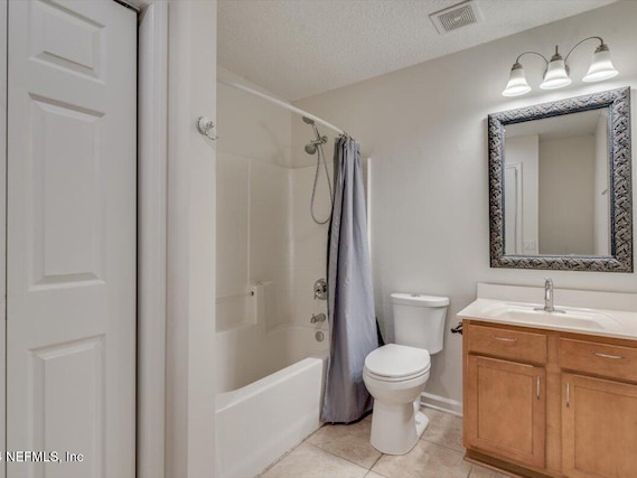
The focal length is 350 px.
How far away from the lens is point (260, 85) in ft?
9.54

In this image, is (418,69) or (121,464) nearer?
(121,464)

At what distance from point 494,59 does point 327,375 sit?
7.72ft

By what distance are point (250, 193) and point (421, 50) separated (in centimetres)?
160

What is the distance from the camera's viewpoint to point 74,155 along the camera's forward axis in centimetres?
116

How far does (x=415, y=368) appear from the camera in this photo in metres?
1.93

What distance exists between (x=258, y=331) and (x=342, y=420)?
872mm

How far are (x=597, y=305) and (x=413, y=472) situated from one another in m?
1.37

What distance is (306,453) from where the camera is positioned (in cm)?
195

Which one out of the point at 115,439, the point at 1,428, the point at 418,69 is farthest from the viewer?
the point at 418,69

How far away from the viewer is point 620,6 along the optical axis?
1.93m

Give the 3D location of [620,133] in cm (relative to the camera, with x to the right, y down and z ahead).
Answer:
(166, -58, 191)

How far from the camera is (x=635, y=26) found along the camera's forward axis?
1.90 metres

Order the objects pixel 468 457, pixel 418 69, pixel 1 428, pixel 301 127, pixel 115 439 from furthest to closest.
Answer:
pixel 301 127, pixel 418 69, pixel 468 457, pixel 115 439, pixel 1 428

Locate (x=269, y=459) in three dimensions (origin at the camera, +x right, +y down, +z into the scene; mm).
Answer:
(-260, 1165, 1829)

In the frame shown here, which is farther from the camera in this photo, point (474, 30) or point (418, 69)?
point (418, 69)

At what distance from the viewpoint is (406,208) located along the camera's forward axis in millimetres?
2607

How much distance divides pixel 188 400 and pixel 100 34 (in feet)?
4.51

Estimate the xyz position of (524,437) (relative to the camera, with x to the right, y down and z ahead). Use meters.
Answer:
(1.00, 0.96, 1.68)

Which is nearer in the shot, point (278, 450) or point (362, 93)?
point (278, 450)

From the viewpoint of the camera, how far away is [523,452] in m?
1.68

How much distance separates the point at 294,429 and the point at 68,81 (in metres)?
1.97

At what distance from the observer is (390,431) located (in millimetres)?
1956
